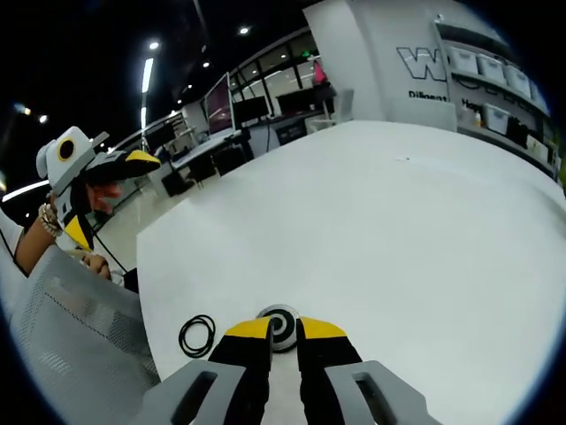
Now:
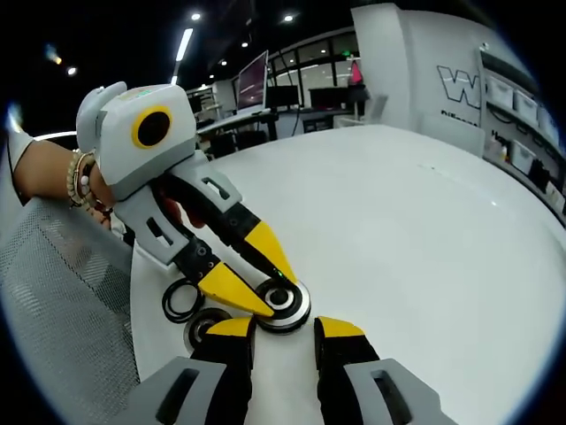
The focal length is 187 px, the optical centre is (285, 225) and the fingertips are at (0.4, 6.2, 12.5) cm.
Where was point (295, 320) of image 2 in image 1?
[289, 343]
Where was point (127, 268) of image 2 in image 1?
[136, 312]
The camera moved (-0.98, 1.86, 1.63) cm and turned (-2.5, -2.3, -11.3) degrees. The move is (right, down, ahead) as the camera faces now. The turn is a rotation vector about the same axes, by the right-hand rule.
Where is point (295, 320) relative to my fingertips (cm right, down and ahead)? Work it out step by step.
In image 1: (289, 343)
Lens distortion: too large to triangulate
Estimated depth: about 10.9 cm
Right of the camera: about 0.6 cm
Down from the camera: about 6.1 cm
From the fingertips = (right, down, depth) - fingertips = (0.6, 6.1, 10.9) - (0.4, 6.2, 12.5) = (0.2, -0.1, -1.6) cm
Between the fingers? yes
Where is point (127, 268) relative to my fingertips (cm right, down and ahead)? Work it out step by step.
In image 1: (136, 312)
Lens distortion: too large to triangulate
Estimated depth: about 20.0 cm
Right of the camera: about -23.5 cm
Down from the camera: about 6.4 cm
From the fingertips = (right, down, depth) - fingertips = (-23.5, 6.4, 20.0) - (0.4, 6.2, 12.5) = (-23.9, 0.2, 7.5) cm
Between the fingers? no
